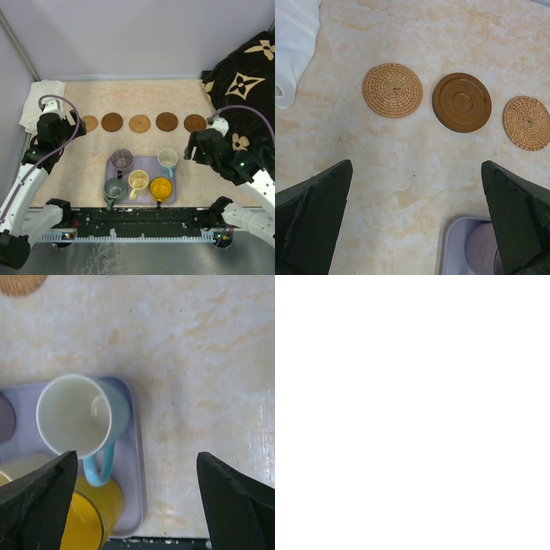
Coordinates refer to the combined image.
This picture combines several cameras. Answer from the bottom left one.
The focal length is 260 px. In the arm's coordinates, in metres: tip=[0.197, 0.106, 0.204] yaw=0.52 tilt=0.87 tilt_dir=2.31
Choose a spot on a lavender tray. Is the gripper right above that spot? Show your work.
Lavender tray: pixel (136, 479)
Where the gripper would land: (175, 433)
Offset right in the image: about -0.052 m
Offset up in the image: about -0.065 m
Image right, in the arm's axes = (cos(yaw), sin(yaw)) = (cos(0.52), sin(0.52)) = (0.868, 0.497)
Image up, in the arm's axes = (-sin(yaw), cos(yaw)) = (-0.497, 0.868)
Move = offset right * image right + offset up * image up = -0.052 * (0.868, 0.497) + (-0.065) * (-0.497, 0.868) = (-0.013, -0.082) m
Target = tip + move = (0.197, 0.106) + (-0.013, -0.082) = (0.184, 0.024) m
Distance to move = sqrt((-0.013)^2 + (-0.082)^2) = 0.083 m
Lined up (within 0.02 m)? 0.083 >= 0.02, so no
